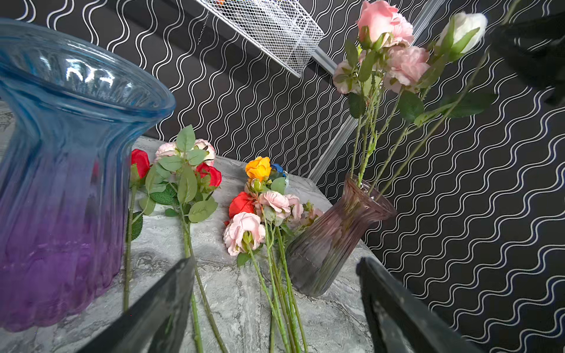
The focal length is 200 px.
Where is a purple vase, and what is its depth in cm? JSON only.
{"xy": [83, 99], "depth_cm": 10.4}
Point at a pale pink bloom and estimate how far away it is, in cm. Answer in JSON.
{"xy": [246, 222], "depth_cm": 35.7}
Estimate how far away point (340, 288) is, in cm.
44.1
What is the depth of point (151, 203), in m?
0.338
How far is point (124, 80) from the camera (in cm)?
16.9
